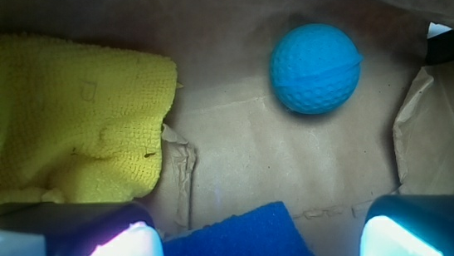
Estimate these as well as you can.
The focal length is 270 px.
Planning a pinch grasp: is the ball narrower than the 90 millimeters finger gap? (yes/no)
Answer: Yes.
